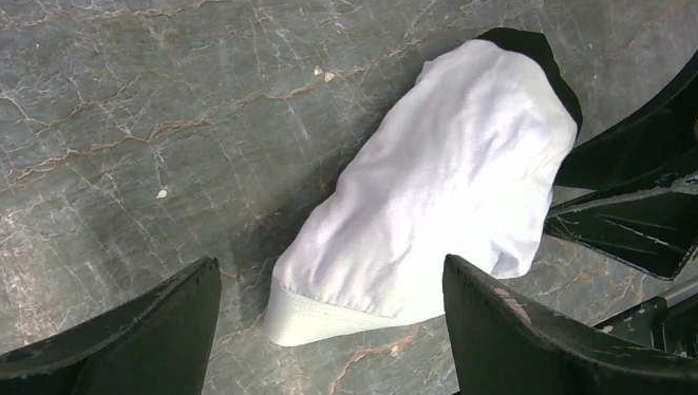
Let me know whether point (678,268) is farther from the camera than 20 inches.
No
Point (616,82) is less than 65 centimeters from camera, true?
Yes
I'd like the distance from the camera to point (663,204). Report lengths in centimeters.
Estimated at 24 centimeters.
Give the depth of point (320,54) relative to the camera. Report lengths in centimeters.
Maybe 26 centimeters.
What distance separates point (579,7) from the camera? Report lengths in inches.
It's roughly 14 inches from the lens.
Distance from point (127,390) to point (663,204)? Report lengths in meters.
Estimated: 0.26 meters.
